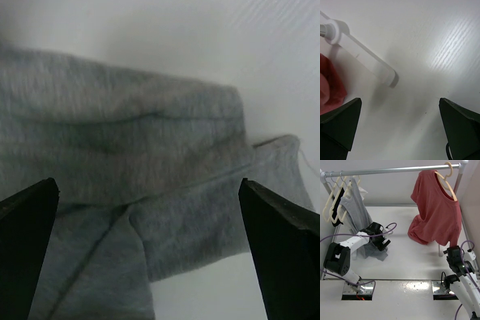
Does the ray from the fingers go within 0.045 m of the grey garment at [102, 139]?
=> Yep
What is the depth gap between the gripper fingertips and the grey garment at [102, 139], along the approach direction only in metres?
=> 0.039
